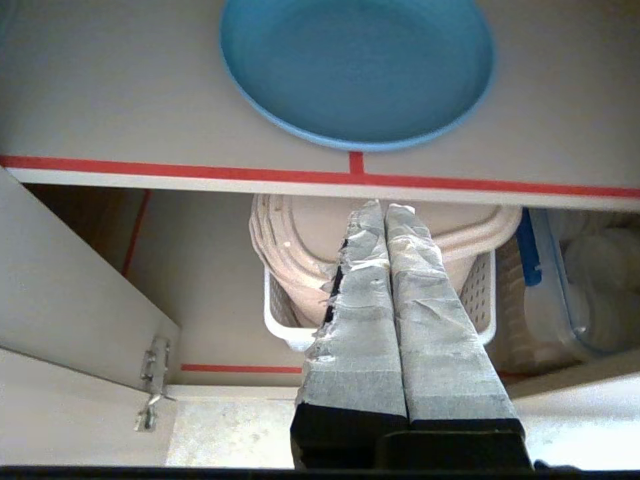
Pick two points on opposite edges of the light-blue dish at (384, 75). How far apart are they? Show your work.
Actual span: about 18.3 cm
Edges: (231, 75), (490, 75)
Span in pixels = 490 - 231 = 259 px
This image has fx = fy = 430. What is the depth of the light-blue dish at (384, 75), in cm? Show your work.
Distance = focal length * actual span / span in pixels = 430 * 18.3 / 259 = 30.4 cm
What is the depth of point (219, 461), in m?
0.65
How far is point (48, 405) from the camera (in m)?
0.32
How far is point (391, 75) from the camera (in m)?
0.33
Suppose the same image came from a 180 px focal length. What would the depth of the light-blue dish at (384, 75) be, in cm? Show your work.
Distance = focal length * actual span / span in pixels = 180 * 18.3 / 259 = 12.7 cm
